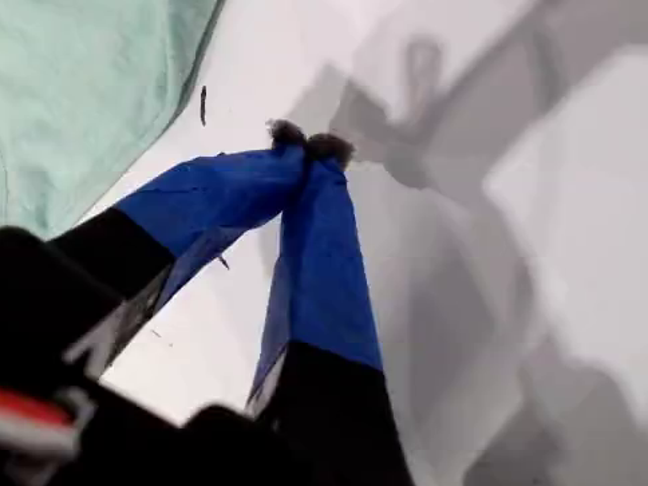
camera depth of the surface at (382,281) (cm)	19
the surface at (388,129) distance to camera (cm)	18
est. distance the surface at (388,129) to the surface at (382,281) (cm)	4
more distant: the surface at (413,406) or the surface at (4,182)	surface at (4,182)
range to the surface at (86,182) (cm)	25
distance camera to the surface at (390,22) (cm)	17
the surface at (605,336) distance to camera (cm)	16
